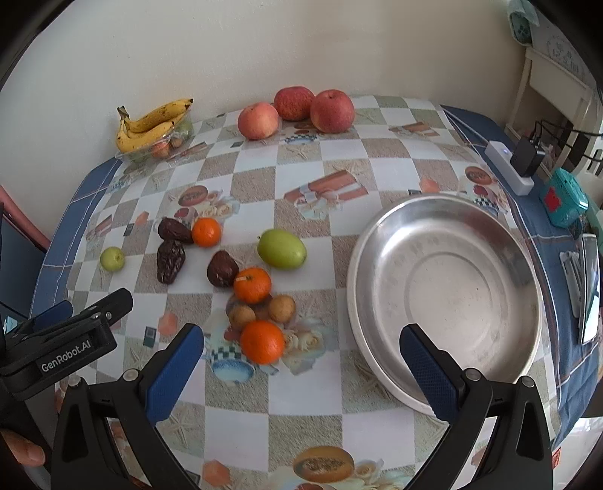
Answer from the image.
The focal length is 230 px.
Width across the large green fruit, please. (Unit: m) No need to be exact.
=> 0.05 metres
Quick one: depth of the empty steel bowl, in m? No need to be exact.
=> 0.20 metres
